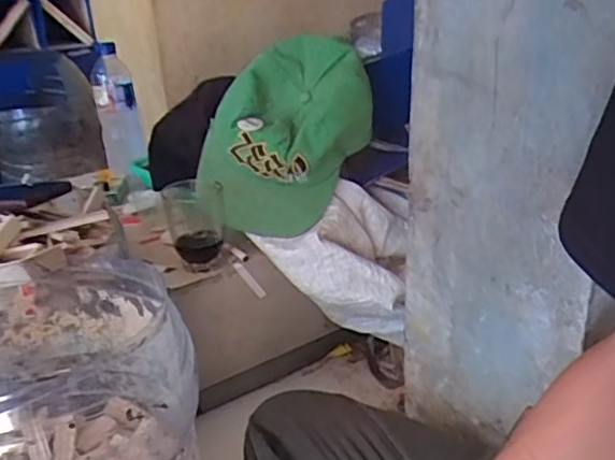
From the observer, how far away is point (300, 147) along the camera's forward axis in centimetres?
74.6

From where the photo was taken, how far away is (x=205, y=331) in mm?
761

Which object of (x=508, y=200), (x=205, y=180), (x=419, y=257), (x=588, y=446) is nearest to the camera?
(x=588, y=446)

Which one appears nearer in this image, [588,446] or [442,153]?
[588,446]

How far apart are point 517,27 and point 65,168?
0.994 meters

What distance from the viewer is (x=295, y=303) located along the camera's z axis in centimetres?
82.4

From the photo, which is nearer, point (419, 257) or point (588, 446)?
point (588, 446)

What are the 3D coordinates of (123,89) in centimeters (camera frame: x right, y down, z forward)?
(-29.8, -22.6, 101.2)

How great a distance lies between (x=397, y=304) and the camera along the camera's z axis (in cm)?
74.6

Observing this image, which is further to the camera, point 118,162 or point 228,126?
point 118,162

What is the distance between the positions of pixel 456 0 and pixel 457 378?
38.4 cm

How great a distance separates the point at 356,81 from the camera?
2.566ft

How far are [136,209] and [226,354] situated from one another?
272 millimetres

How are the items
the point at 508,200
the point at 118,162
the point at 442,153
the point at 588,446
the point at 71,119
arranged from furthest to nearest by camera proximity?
the point at 71,119 → the point at 118,162 → the point at 442,153 → the point at 508,200 → the point at 588,446

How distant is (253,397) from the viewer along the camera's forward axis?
2.787 feet

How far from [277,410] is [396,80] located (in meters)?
0.484

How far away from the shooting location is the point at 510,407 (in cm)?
61.3

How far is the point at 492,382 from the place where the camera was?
0.627 m

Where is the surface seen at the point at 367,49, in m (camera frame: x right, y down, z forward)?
(0.119, -0.358, 1.247)

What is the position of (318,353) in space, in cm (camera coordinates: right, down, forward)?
(1.6, 17.5, 89.2)

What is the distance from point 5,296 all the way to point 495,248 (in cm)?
44.8

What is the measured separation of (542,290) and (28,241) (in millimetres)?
495

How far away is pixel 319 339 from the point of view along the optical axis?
0.878 metres
